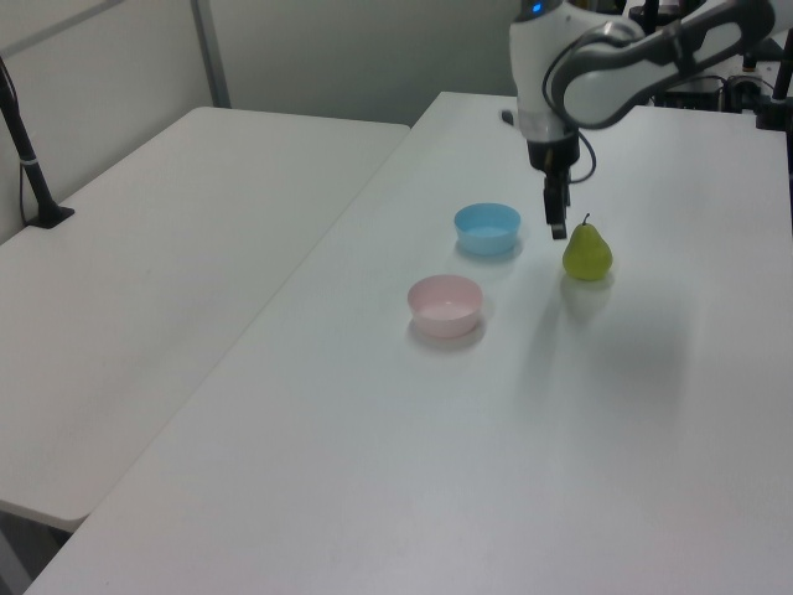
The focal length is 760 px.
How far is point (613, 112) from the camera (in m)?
0.929
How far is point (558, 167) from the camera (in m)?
1.111
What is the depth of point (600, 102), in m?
0.920
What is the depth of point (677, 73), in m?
0.886
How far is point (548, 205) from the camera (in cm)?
111.6
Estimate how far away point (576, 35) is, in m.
0.992
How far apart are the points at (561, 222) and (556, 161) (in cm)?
9.0
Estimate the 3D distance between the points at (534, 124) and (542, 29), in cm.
13.6
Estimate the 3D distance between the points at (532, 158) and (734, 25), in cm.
34.7
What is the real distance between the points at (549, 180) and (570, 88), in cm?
21.6
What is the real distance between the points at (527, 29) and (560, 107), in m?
0.121
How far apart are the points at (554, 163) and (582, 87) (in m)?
0.198
